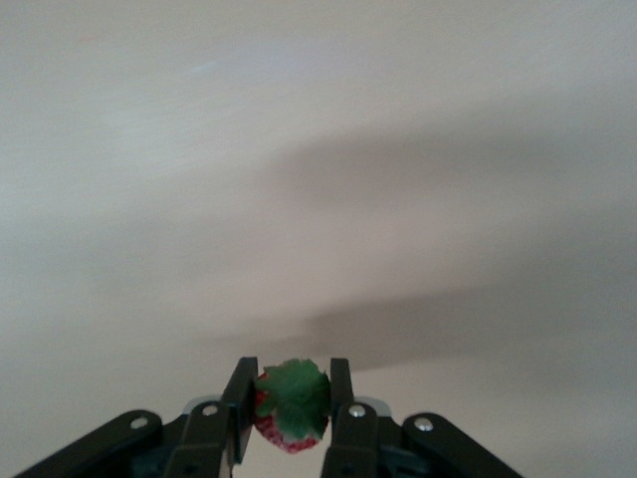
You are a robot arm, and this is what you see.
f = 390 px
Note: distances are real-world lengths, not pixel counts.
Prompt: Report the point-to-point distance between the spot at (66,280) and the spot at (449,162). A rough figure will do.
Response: Around 197 millimetres

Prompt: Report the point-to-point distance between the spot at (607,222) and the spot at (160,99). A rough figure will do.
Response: Around 208 millimetres

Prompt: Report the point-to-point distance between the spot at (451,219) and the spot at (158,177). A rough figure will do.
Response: Around 137 millimetres

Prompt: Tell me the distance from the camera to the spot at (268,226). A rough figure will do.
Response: Around 182 millimetres

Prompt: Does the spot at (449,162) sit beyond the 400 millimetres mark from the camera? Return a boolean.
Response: False

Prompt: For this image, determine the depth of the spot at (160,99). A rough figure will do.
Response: Around 170 millimetres

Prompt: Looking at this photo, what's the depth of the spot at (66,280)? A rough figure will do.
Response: Around 197 millimetres

